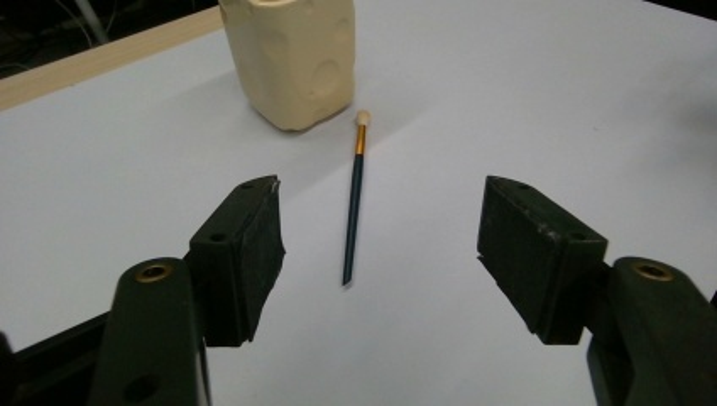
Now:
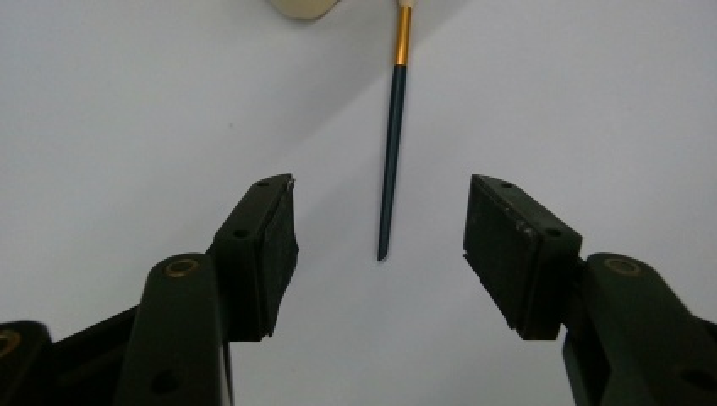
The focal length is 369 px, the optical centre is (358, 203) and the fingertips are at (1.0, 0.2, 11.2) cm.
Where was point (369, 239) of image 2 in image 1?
[335, 271]
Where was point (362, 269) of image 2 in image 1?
[329, 295]
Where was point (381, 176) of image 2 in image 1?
[345, 226]
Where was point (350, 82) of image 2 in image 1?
[322, 167]
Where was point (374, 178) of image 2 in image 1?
[340, 227]
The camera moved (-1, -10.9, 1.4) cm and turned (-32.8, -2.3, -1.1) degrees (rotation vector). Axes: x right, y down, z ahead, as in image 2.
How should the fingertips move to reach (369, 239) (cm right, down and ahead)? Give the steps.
Same point in image 1: (335, 271)
Lens distortion: small
Corrected for the turn = (335, 271) rotated by (32.8, 2.3, 1.1) degrees = (350, 51)
Shift in y = 51 - 239 = -188 px
Pixels from centre = 51 - 203 = -152 px
Depth = (focal length · move down - pixels from centre · move ahead) / shift = (369 · (-10.9) - (-152) · 1.4) / (-188) = (-4022.1 - (-212.8)) / (-188) = -3809.3 / (-188) = 20.3 cm
Right of the camera = (x - centre x) · depth / focal length = (369 - 358) · 20.3 / 369 = 0.6 cm
Down from the camera = (y - centre y) · depth / focal length = (239 - 203) · 20.3 / 369 = 2.0 cm
From the fingertips = (right, down, depth) - fingertips = (0.6, 2.0, 20.3) - (1.0, 0.2, 11.2) = (-0.4, 1.8, 9.1) cm
If I closed now, would that point be between the fingertips? no
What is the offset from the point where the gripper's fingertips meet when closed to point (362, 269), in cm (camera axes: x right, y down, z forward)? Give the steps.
Same point in image 1: (329, 295)
Lens distortion: small
Corrected for the turn = (329, 295) rotated by (32.8, 2.3, 1.1) degrees = (344, 77)
Shift in y = 77 - 269 = -192 px
Pixels from centre = 77 - 203 = -126 px
Depth = (focal length · move down - pixels from centre · move ahead) / shift = (369 · (-10.9) - (-126) · 1.4) / (-192) = (-4022.1 - (-176.4)) / (-192) = -3845.7 / (-192) = 20.0 cm
Right of the camera = (x - centre x) · depth / focal length = (362 - 358) · 20.0 / 369 = 0.2 cm
Down from the camera = (y - centre y) · depth / focal length = (269 - 203) · 20.0 / 369 = 3.6 cm
From the fingertips = (right, down, depth) - fingertips = (0.2, 3.6, 20.0) - (1.0, 0.2, 11.2) = (-0.8, 3.4, 8.8) cm
If I closed now, would that point be between the fingertips? no
